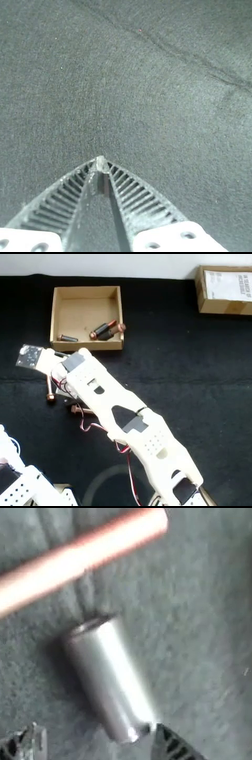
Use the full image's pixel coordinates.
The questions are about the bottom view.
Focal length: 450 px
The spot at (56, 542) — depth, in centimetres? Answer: 12.1
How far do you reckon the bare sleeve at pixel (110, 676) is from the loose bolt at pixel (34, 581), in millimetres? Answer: 32
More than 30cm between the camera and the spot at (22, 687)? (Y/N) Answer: N
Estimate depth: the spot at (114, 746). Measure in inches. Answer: 5.4
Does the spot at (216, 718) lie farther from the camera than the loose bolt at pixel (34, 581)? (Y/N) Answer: Y
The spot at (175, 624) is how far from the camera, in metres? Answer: 0.134
